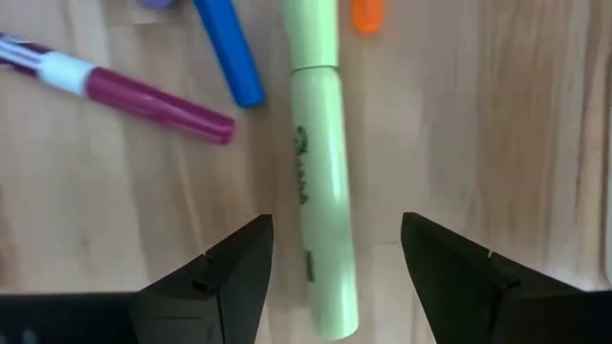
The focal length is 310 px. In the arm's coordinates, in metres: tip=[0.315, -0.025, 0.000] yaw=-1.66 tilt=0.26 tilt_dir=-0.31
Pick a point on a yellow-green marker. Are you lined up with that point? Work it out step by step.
Yellow-green marker: pixel (320, 191)
Spot straight below the gripper: (341, 225)
Error right in the picture ~ -0.007 m
Error up in the picture ~ 0.012 m
Picture right, in the arm's axes = (cos(yaw), sin(yaw)) = (cos(-1.66), sin(-1.66)) = (-0.089, -0.996)
Picture up, in the arm's axes = (-sin(yaw), cos(yaw)) = (0.996, -0.089)
Move = error right * picture right + error up * picture up = -0.007 * (-0.089, -0.996) + 0.012 * (0.996, -0.089) = (0.013, 0.006) m
Goal = tip + move = (0.315, -0.025) + (0.013, 0.006) = (0.328, -0.019) m
Distance to move = sqrt(0.013**2 + 0.006**2) = 0.014 m
Lined up (within 0.02 m)? 0.014 < 0.02, so yes
